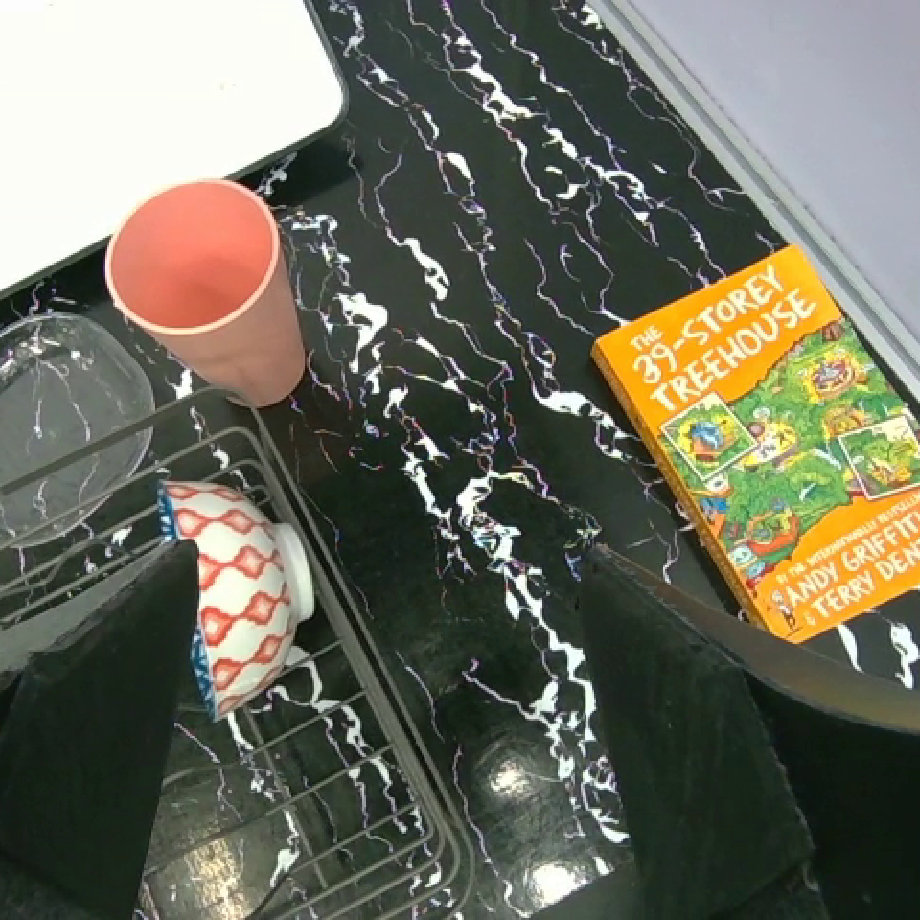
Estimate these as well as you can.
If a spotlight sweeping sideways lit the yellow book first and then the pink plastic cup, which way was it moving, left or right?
left
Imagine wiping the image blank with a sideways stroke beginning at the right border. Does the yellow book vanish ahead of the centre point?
yes
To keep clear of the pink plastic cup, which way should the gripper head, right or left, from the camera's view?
right
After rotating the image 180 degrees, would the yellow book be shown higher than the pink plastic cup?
yes
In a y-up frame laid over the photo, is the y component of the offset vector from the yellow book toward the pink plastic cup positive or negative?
positive
